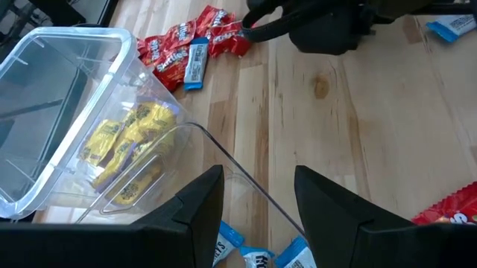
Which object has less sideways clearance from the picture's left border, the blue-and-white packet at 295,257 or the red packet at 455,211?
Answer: the blue-and-white packet
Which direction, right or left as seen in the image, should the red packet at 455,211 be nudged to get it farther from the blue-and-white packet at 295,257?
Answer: right
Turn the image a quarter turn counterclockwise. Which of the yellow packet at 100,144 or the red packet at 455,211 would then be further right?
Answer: the red packet
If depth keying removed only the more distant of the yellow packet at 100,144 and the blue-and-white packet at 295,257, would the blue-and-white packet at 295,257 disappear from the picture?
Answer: no
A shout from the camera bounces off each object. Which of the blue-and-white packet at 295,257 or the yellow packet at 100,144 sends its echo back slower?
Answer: the yellow packet
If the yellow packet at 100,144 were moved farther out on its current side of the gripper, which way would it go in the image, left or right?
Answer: left
